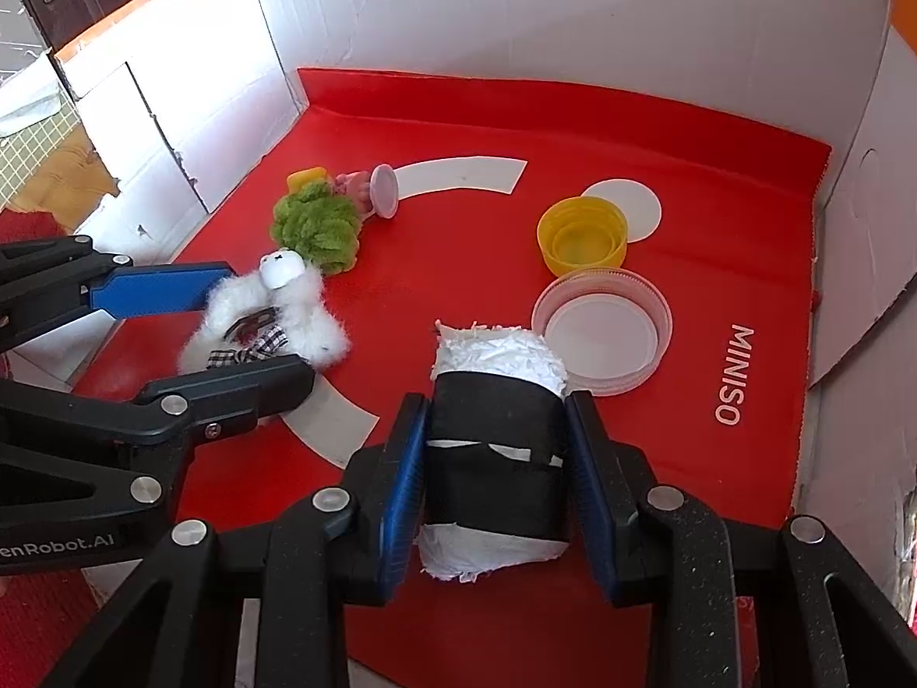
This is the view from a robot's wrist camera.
Does the yellow cap at x=581, y=237 lie farther from the camera than the black-and-white roll, or closer to it?
=> farther
Is the measured width of the yellow cap at x=581, y=237 below 80 millimetres? Reply YES or NO.
=> YES
In this photo, which way must the yellow cap at x=581, y=237 travel vertically to reach the black-and-white roll: up or down?
=> down
